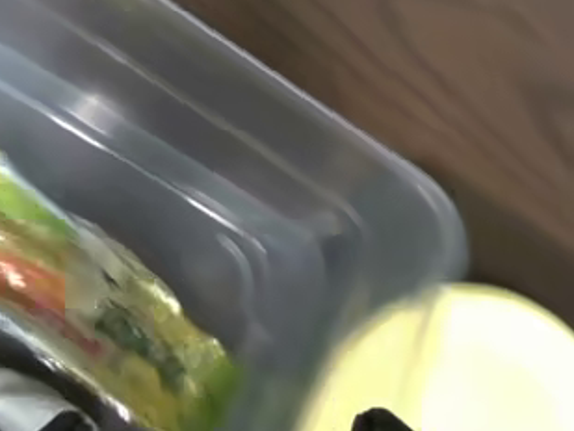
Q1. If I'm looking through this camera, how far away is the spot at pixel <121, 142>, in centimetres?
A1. Close to 24.4 centimetres.

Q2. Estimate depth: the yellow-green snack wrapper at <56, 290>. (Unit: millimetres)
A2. Around 207 millimetres.

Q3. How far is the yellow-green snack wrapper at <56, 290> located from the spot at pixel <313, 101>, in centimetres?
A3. About 14.8 centimetres.

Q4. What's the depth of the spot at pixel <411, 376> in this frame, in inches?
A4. Depth: 10.7 inches.

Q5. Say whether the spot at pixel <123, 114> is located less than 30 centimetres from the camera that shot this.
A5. yes

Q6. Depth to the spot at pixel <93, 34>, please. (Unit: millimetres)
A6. The depth is 248 millimetres.

